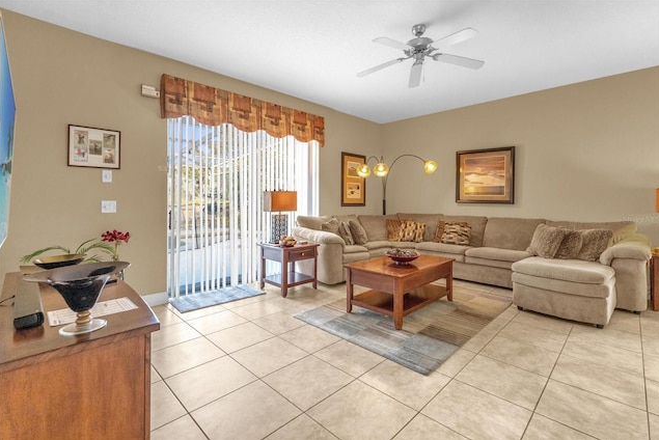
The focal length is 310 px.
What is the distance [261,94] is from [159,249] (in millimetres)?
2422

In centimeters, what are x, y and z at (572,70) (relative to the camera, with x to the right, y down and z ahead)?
(293, -181, 371)

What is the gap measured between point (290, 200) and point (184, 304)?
1.77 m

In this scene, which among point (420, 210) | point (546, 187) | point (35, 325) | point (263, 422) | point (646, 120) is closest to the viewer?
point (35, 325)

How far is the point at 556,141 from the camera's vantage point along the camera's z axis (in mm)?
4321

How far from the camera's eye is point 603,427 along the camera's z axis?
5.34 ft

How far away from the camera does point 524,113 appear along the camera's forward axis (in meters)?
4.58

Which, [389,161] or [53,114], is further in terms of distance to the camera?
[389,161]

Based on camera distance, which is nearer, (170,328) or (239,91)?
(170,328)

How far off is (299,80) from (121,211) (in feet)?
8.61

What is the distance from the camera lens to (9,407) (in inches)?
33.2

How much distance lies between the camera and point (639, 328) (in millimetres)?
2847

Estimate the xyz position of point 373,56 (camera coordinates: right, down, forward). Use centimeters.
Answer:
(48, -181, 342)

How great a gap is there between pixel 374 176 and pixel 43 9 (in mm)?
4997

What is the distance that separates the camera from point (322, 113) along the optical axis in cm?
518

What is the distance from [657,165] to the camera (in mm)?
3626

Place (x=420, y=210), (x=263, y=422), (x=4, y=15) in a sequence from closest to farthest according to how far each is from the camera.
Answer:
(x=263, y=422) → (x=4, y=15) → (x=420, y=210)

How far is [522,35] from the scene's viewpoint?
9.70 feet

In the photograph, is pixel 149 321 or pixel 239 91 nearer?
pixel 149 321

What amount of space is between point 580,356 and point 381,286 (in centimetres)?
160

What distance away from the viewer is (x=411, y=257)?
10.7ft

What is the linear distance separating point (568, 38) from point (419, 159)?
2.91 metres

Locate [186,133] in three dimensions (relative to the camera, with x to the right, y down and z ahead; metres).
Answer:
(-1.72, -1.04, 3.72)
